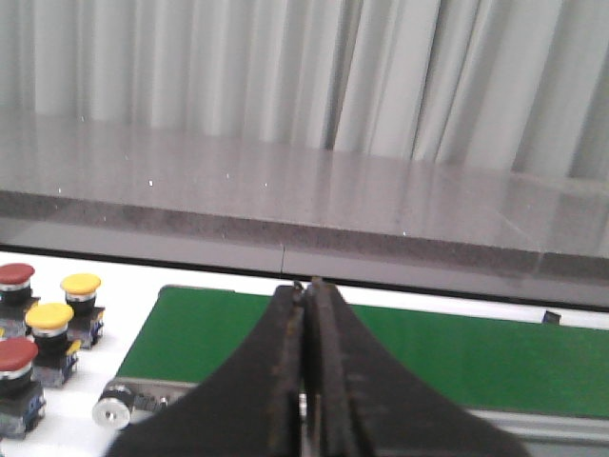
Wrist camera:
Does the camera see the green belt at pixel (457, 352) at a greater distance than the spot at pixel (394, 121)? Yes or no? no
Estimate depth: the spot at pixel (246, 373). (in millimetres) 72
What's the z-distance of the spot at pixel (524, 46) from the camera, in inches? 45.3
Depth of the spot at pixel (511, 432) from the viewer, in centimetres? 39.1
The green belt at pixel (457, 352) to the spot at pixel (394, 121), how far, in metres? 0.796
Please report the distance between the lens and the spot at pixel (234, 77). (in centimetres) 112.2
